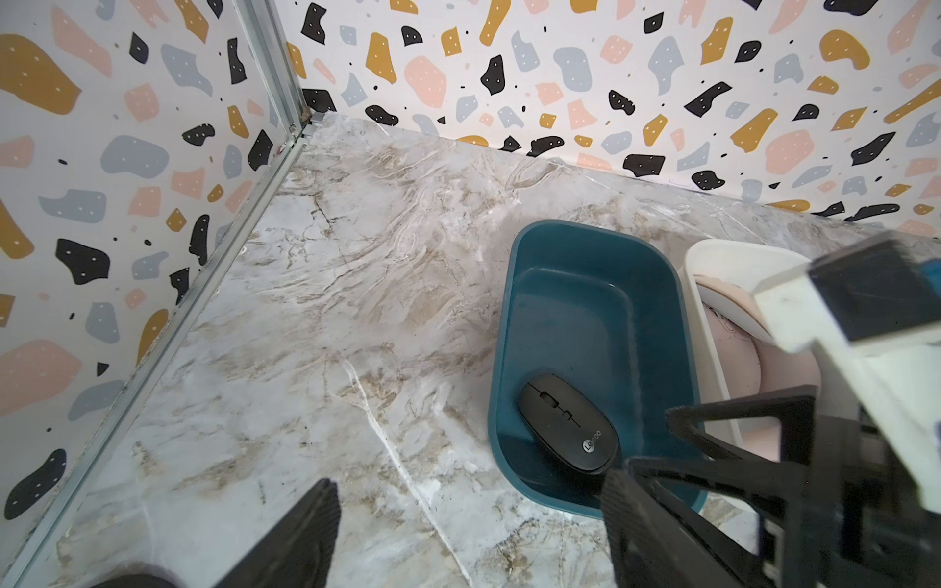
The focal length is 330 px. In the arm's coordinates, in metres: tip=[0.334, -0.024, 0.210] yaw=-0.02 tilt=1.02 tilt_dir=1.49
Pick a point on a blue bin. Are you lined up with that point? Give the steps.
Blue bin: pixel (593, 321)
Where the gripper would land, going straight down: (439, 510)
Error right in the picture: about 0.159 m
Error up in the picture: about 0.165 m
Picture right, in the arm's axes = (cos(yaw), sin(yaw)) = (cos(-0.02), sin(-0.02)) = (1.000, -0.020)
Picture up, in the arm's axes = (-sin(yaw), cos(yaw)) = (0.020, 1.000)
Move = error right * picture right + error up * picture up = 0.159 * (1.000, -0.020) + 0.165 * (0.020, 1.000) = (0.162, 0.162) m
Target = tip + move = (0.334, -0.024) + (0.162, 0.162) = (0.496, 0.138) m
Length of the move = sqrt(0.162^2 + 0.162^2) = 0.229 m
Lined up (within 0.02 m)? 0.229 >= 0.02, so no
